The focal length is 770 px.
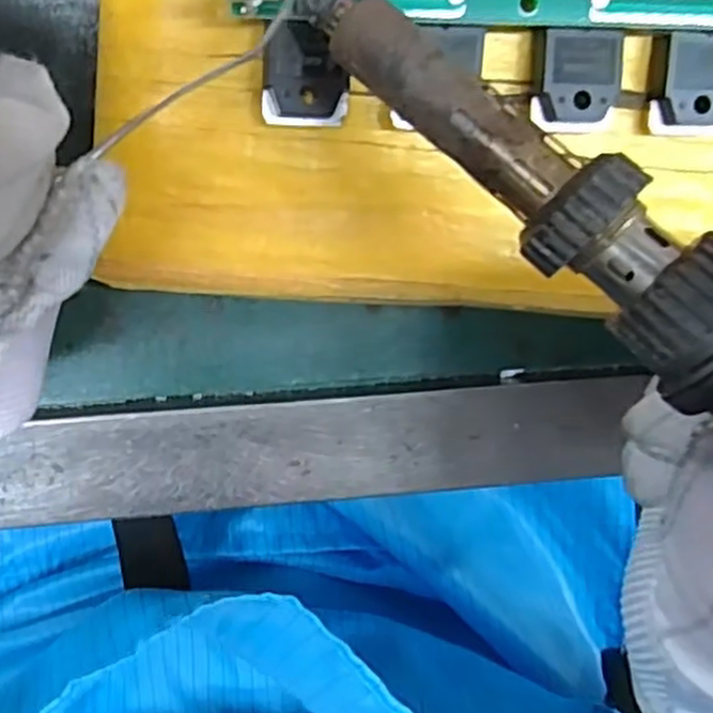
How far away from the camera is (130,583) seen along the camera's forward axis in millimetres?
281

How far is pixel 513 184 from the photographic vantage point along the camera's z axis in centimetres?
11.9

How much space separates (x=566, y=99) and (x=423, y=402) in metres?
0.071

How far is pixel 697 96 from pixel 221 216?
0.091 m

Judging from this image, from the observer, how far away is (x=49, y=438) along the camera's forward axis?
0.156 m

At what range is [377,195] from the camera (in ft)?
0.502

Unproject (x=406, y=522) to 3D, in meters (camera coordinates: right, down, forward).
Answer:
(0.015, 0.062, 0.304)

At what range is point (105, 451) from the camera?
0.535 feet

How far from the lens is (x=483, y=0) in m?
0.139

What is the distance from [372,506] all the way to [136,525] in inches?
3.63

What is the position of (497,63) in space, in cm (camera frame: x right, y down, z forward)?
(2.5, -5.6, 15.3)

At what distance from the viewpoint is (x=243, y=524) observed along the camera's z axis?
31.7 cm

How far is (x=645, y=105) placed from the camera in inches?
6.29

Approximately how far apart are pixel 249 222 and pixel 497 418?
7.3cm

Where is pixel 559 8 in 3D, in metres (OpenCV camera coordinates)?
(0.034, -0.062, 0.143)

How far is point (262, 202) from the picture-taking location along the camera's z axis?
0.482ft
